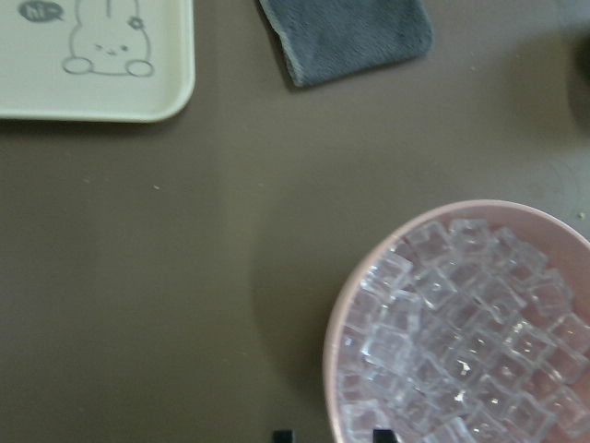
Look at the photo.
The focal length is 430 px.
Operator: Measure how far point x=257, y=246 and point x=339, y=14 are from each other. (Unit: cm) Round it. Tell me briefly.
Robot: Somewhere around 19 centimetres.
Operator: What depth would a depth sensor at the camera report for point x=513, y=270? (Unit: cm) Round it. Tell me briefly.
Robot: I'd say 29 centimetres.
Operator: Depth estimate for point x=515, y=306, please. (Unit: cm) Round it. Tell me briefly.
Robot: Approximately 29 centimetres.
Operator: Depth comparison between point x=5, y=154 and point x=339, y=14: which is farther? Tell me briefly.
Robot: Point x=339, y=14 is further away.
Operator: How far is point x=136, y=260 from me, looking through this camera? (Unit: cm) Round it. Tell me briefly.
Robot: About 30 centimetres from the camera.
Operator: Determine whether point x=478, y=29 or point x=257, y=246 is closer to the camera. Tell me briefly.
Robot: Point x=257, y=246 is nearer.
